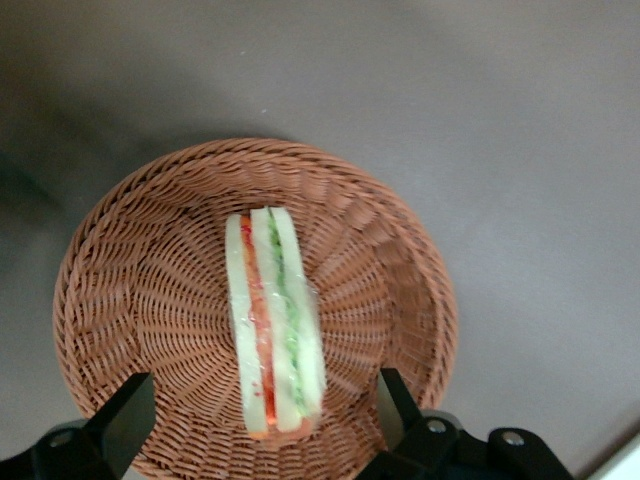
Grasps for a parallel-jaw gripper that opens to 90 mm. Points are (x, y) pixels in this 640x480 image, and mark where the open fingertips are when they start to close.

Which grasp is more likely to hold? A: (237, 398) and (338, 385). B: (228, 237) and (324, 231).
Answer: A

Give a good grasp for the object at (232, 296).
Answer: [[224, 387], [340, 347]]

